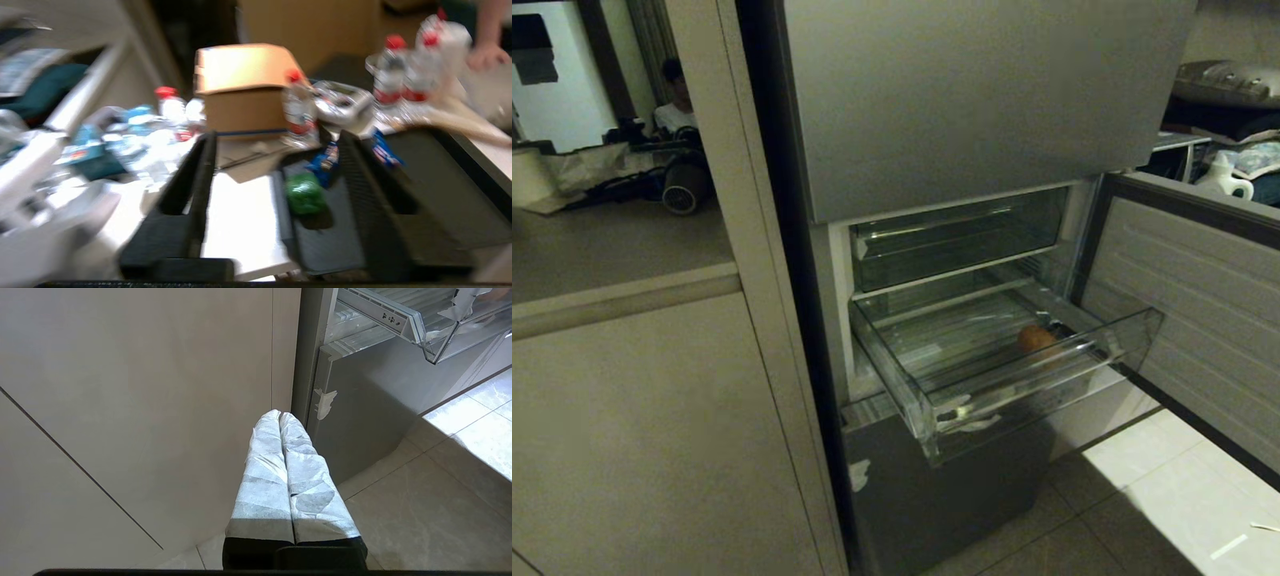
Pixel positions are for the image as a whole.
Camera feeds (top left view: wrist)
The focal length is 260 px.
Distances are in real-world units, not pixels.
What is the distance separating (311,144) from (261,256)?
0.322 meters

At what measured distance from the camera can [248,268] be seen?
0.502 meters

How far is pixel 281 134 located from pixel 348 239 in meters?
0.347

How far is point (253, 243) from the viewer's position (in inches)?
21.21

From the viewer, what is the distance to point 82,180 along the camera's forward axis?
0.785m

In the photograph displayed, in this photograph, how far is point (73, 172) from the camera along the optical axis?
2.530 feet

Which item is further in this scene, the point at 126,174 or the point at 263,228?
the point at 126,174

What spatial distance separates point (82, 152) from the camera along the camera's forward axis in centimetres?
76.4

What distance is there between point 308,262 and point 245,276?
12.3cm

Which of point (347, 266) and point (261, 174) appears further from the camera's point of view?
point (261, 174)

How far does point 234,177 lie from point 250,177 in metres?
0.043

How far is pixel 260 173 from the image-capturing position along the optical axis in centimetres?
67.7

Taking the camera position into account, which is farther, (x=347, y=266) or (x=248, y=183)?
(x=248, y=183)

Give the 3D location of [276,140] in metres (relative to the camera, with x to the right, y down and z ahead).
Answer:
(0.057, -0.009, 0.754)

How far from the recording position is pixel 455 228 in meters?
0.457

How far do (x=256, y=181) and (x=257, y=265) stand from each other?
0.691 feet

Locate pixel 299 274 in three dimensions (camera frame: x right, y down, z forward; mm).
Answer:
(78, 241, 472)

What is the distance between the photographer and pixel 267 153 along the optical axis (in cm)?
72.1

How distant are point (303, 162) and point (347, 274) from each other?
0.288 meters

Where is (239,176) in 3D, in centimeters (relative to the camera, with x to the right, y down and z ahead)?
(-4.8, 8.6, 68.5)

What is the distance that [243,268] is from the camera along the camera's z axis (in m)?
0.503
